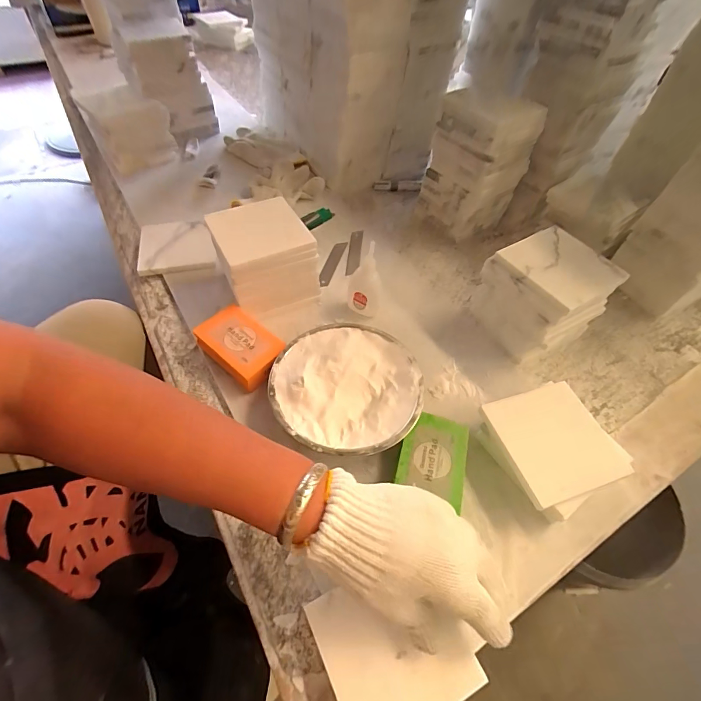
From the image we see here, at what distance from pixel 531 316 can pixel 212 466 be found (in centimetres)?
35.4

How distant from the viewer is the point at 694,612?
3.359ft

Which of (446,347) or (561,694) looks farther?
(561,694)

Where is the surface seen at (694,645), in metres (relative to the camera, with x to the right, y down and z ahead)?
(0.871, 0.747, 0.983)

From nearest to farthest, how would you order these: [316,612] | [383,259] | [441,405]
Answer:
1. [316,612]
2. [441,405]
3. [383,259]

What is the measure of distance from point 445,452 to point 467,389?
0.10m

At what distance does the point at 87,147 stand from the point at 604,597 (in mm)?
1612

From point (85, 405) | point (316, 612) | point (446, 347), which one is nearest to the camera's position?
point (85, 405)

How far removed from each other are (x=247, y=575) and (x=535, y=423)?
0.957 ft

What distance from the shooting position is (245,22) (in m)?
1.10

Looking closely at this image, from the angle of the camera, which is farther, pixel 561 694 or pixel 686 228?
pixel 561 694

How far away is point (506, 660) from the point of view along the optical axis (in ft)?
3.12

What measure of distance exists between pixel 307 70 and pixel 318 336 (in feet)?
1.53

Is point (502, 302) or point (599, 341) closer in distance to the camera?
point (502, 302)

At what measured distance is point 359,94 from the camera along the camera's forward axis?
22.55 inches

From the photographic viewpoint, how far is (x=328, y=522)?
240mm

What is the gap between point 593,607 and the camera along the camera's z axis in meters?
1.02

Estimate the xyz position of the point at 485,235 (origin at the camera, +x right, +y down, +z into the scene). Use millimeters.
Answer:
(220, -188, 633)

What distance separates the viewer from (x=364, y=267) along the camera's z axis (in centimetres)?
45.4

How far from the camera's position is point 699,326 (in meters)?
0.53

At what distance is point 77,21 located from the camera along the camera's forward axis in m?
1.00

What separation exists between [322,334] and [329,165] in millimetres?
418

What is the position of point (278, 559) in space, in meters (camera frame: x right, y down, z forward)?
(-0.062, 0.179, 0.331)
